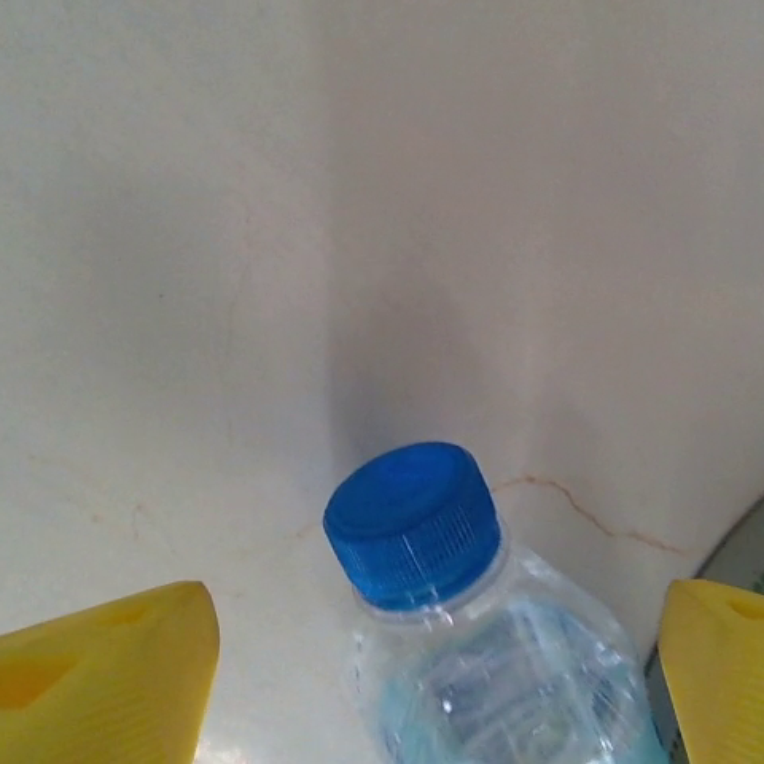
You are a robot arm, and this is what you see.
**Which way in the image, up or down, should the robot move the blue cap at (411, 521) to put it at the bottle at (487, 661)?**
down

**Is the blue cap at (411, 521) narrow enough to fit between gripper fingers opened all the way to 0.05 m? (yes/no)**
Yes

